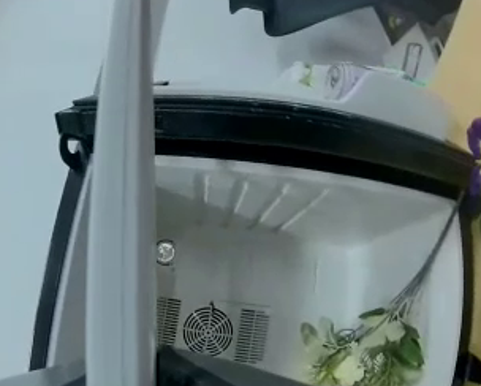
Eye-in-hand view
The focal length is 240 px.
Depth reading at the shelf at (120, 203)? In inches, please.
roughly 2.7 inches
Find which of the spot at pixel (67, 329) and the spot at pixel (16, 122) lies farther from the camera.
the spot at pixel (16, 122)
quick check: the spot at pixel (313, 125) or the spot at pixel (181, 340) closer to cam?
the spot at pixel (313, 125)
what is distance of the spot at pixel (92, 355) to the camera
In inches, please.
roughly 2.0 inches
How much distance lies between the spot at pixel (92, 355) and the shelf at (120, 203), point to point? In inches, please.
roughly 1.9 inches
